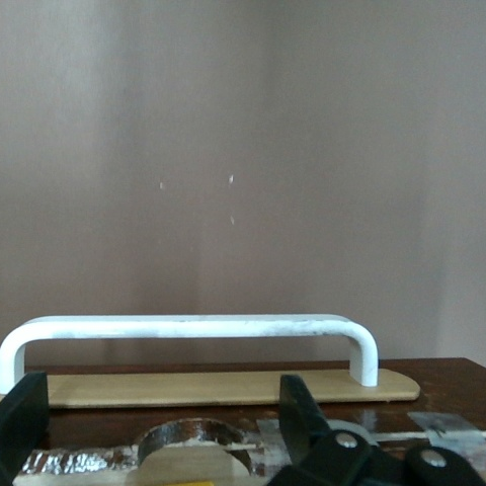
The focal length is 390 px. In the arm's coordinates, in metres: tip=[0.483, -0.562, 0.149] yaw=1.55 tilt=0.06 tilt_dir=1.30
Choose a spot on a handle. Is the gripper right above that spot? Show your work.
Handle: at (187, 329)
Spot straight below the gripper: (165, 373)
Offset right in the image ~ 0.012 m
Offset up in the image ~ 0.018 m
Image right, in the arm's axes = (cos(yaw), sin(yaw)) = (cos(1.55), sin(1.55)) = (0.021, 1.000)
Image up, in the arm's axes = (-sin(yaw), cos(yaw)) = (-1.000, 0.021)
Move = offset right * image right + offset up * image up = 0.012 * (0.021, 1.000) + 0.018 * (-1.000, 0.021) = (-0.018, 0.012) m
New position = tip + move = (0.483, -0.562) + (-0.018, 0.012) = (0.465, -0.550) m
Distance to move = sqrt((-0.018)**2 + 0.012**2) = 0.022 m
Lined up (within 0.02 m)? 0.022 >= 0.02, so no
